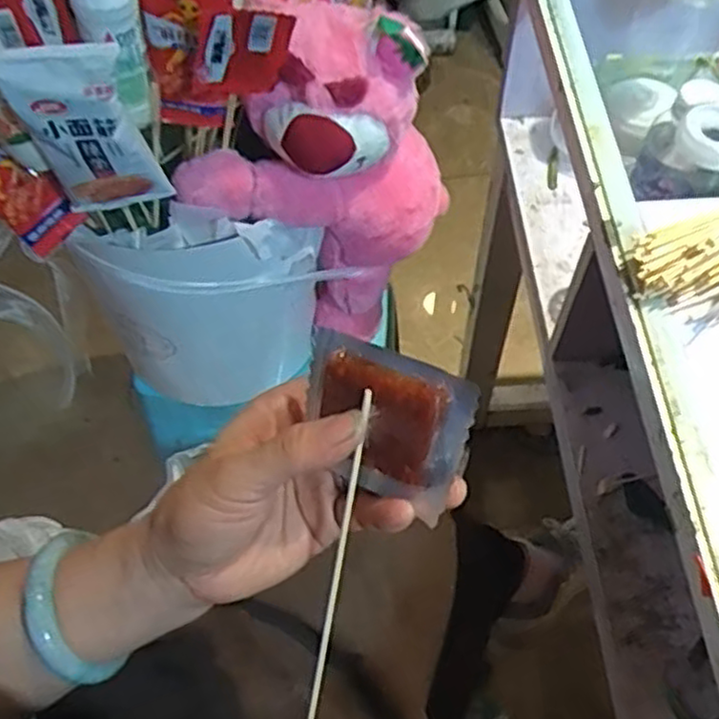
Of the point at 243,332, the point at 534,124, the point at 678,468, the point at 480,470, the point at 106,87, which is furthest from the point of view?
the point at 480,470

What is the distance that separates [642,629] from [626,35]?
52.3 cm

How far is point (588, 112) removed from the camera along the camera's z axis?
0.527 metres

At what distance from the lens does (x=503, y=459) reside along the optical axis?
1181 mm

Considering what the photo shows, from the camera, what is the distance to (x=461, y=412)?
266 millimetres

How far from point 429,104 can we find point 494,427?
2.976 ft

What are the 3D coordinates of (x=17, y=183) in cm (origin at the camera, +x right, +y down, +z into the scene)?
(-24.8, -12.7, 56.7)

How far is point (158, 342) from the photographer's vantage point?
2.266ft

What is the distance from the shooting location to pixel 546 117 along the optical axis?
75.7cm

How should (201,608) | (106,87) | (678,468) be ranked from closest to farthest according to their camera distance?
(201,608), (678,468), (106,87)

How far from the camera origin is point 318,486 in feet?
1.023

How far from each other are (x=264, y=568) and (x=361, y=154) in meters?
0.351

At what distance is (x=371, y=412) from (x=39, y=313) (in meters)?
0.576

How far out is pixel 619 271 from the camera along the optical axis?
1.497ft

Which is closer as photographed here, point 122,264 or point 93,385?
point 122,264

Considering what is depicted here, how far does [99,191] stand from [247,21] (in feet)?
0.528

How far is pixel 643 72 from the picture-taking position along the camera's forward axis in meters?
0.713

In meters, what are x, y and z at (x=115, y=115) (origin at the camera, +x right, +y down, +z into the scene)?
(-0.151, -0.152, 0.485)

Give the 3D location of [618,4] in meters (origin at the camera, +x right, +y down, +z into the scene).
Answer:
(0.232, -0.317, 0.661)

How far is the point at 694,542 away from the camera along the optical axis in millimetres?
361

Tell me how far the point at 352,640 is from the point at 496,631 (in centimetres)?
39.7

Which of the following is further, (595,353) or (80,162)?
(595,353)
